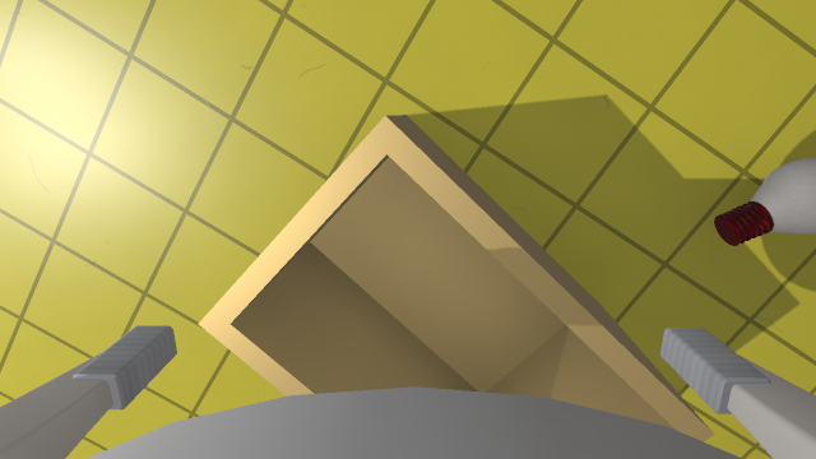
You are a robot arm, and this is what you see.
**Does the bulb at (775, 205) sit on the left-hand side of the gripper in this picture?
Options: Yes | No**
No

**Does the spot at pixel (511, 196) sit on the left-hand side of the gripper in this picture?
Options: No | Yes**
No

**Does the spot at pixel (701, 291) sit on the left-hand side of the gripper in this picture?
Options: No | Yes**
No

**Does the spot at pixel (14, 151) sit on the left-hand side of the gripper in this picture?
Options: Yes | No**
Yes

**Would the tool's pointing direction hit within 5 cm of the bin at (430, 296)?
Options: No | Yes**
Yes

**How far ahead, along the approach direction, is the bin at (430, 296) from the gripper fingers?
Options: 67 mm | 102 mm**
102 mm

